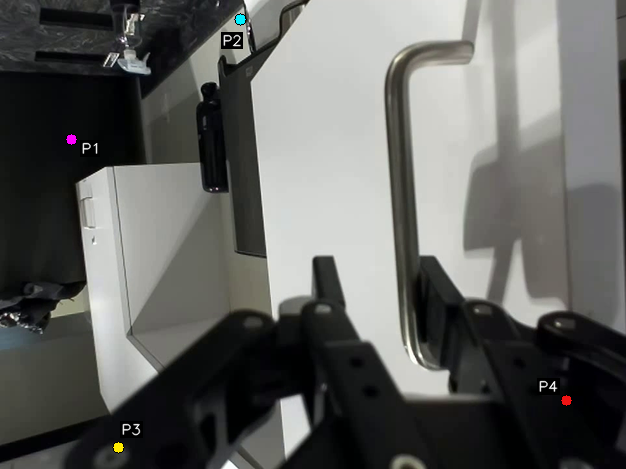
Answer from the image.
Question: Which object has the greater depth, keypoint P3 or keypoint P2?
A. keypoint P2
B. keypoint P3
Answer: A

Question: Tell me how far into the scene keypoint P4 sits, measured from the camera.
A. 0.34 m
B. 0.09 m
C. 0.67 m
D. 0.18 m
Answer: B

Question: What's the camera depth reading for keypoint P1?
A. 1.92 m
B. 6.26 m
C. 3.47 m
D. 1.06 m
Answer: A

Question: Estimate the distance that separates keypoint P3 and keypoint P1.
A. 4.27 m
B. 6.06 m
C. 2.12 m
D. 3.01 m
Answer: C

